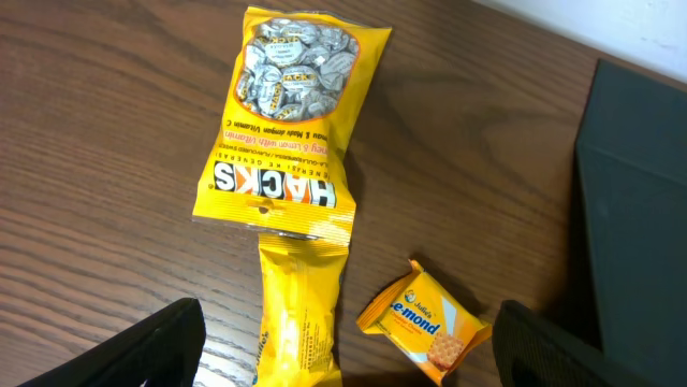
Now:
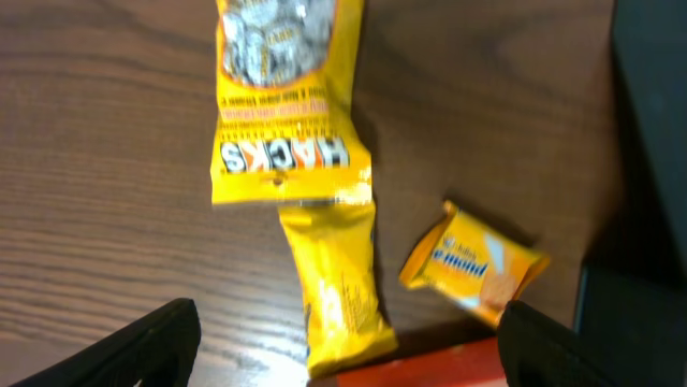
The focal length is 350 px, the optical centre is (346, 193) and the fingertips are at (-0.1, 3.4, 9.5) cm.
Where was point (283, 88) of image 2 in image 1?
[288, 124]
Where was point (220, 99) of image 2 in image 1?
[226, 119]
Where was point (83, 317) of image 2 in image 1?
[21, 304]
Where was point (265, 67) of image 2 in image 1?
[276, 101]
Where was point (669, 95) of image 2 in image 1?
[612, 206]
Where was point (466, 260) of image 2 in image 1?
[422, 317]
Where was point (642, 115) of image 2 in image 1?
[590, 219]
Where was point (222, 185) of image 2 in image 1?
[207, 199]
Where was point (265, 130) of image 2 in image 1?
[263, 159]
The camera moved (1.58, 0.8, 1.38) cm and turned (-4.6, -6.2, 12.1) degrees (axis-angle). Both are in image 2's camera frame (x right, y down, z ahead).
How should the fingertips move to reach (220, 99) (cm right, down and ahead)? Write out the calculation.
In image 1: (226, 119)
Lens distortion: small
With the camera's turn undone = (226, 119) rotated by (4.6, 6.2, -12.1) degrees = (250, 115)
Parallax in x = 250 - 220 = 30 px
Pixels from centre = 250 - 346 = -96 px
Depth = (focal length · move right - pixels from centre · move ahead) / parallax = (350 · 1.58 - (-96) · 1.38) / 30 = (553 - (-132.48)) / 30 = 685.48 / 30 = 22.8 cm
Right of the camera = (x - centre x) · depth / focal length = (220 - 346) · 22.8 / 350 = -8.2 cm
Down from the camera = (y - centre y) · depth / focal length = (99 - 193) · 22.8 / 350 = -6.1 cm
Offset = (right, down, depth) - fingertips = (-8.2, -6.1, 22.8) - (-0.1, 3.4, 9.5) = (-8.1, -9.5, 13.3) cm
If I closed now, would that point be between the fingertips? no
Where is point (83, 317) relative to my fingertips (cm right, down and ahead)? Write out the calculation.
In image 1: (21, 304)
Lens distortion: small
With the camera's turn undone = (21, 304) rotated by (4.6, 6.2, -12.1) degrees = (116, 321)
Parallax in x = 116 - 83 = 33 px
Pixels from centre = 116 - 346 = -230 px
Depth = (focal length · move right - pixels from centre · move ahead) / parallax = (350 · 1.58 - (-230) · 1.38) / 33 = (553 - (-317.4)) / 33 = 870.4 / 33 = 26.4 cm
Right of the camera ≈ -20.2 cm
Down from the camera ≈ 9.5 cm
Offset = (right, down, depth) - fingertips = (-20.2, 9.5, 26.4) - (-0.1, 3.4, 9.5) = (-20.1, 6.1, 16.9) cm
If I closed now, would that point be between the fingertips? no
